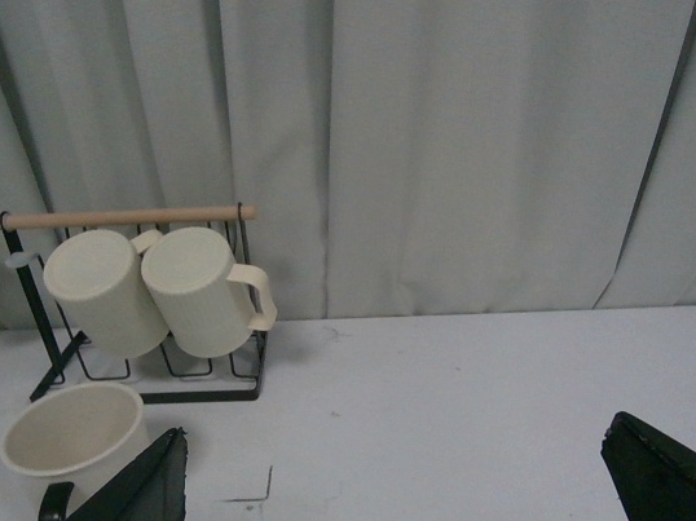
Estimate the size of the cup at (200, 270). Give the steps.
Real size ≈ 11.6 cm
Opposite edges: (178, 229), (241, 344)
Apparent size = √((241 − 178)² + (344 − 229)²) = 131 px
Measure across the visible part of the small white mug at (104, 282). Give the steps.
Real size ≈ 11.1 cm
Opposite edges: (100, 231), (110, 353)
Apparent size = √((110 − 100)² + (353 − 231)²) = 122 px
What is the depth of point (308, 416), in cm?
48.6
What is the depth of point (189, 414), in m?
0.494
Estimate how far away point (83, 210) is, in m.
0.544
